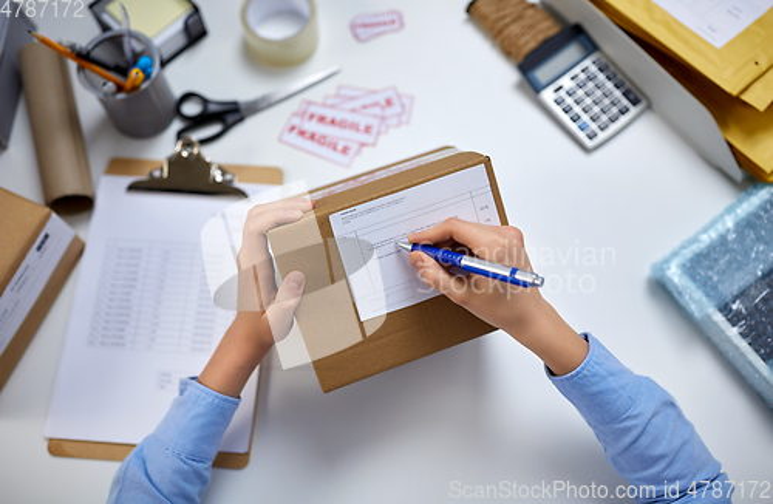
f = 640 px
<question>What is the true length of the brown paper roll at 56,130, not its size in pixels? Use a full sentence.</question>
<answer>The estimated length of the brown paper roll at 56,130 is 7.5 in.</answer>
<question>what is distance of the white paper form at 141,317 to the camera
Use a full sentence.</question>
<answer>From the lens, the white paper form at 141,317 is about 26.5 in away.</answer>
<question>Jaw opening for the brown paper roll at 56,130? Use a full sentence.</question>
<answer>The real-world width of the brown paper roll at 56,130 is close to 2.1 in.</answer>
<question>For a two-finger grasp, how wide is the cardboard parcel box at 377,274? Use a full sentence.</question>
<answer>The width of the cardboard parcel box at 377,274 is 7.2 in.</answer>
<question>The clipboard — how wide is it in reality? Use a full sentence.</question>
<answer>The width across the clipboard works out to 10.8 in.</answer>
